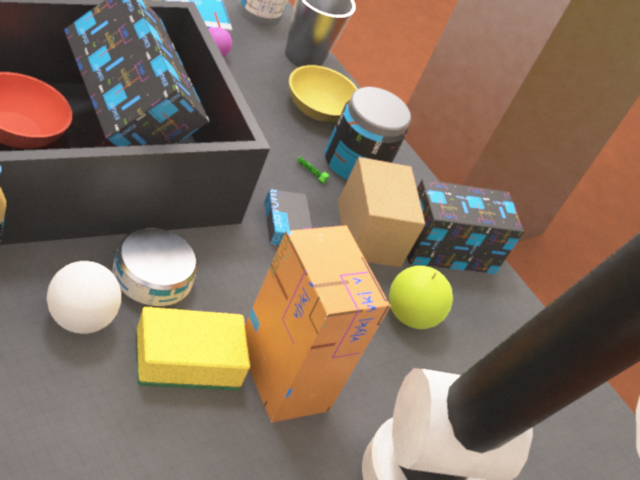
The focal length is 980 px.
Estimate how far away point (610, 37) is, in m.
2.144
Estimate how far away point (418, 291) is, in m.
1.065
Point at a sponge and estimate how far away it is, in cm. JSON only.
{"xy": [191, 349], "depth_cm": 93.7}
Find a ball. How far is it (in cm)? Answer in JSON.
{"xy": [84, 297], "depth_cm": 91.2}
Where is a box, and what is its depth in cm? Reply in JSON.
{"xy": [312, 321], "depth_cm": 86.7}
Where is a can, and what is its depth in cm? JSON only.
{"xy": [155, 267], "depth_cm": 100.0}
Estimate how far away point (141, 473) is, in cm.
87.7
